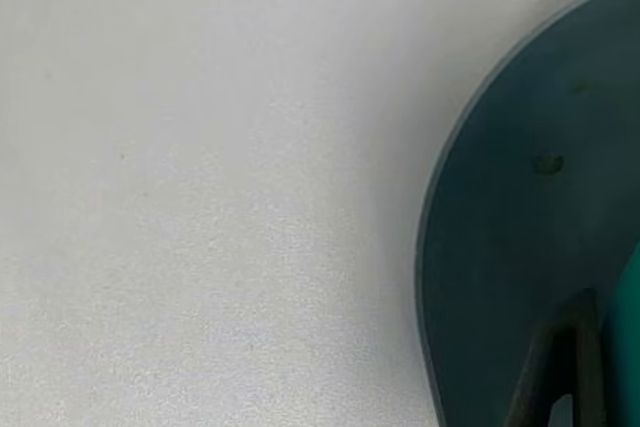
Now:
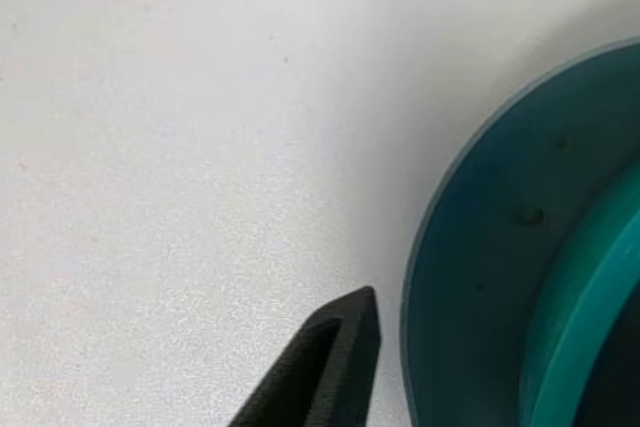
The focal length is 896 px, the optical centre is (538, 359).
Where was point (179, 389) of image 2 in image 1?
[210, 314]
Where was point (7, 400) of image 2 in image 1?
[35, 323]
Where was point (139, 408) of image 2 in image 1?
[170, 334]
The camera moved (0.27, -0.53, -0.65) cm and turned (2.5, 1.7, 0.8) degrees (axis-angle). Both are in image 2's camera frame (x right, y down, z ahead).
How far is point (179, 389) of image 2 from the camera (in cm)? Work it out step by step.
Match in image 1: (210, 314)
Lens distortion: small
With the camera's turn undone = (210, 314) rotated by (-2.5, -1.7, -0.8) degrees = (180, 358)
Parallax in y = 358 - 389 = -31 px
Pixels from centre = 358 - 359 = -1 px
Depth = (focal length * move down - pixels from centre * move ahead) / parallax = (896 * (-0.53) - (-1) * (-0.65)) / (-31) = (-474.88 - 0.65) / (-31) = -475.53 / (-31) = 15.3 cm
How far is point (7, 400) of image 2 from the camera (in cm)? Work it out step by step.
Match in image 1: (35, 323)
Lens distortion: small
With the camera's turn undone = (35, 323) rotated by (-2.5, -1.7, -0.8) degrees = (0, 369)
Parallax in y = 369 - 400 = -31 px
Pixels from centre = 369 - 359 = 10 px
Depth = (focal length * move down - pixels from centre * move ahead) / parallax = (896 * (-0.53) - 10 * (-0.65)) / (-31) = (-474.88 - (-6.5)) / (-31) = -468.38 / (-31) = 15.1 cm
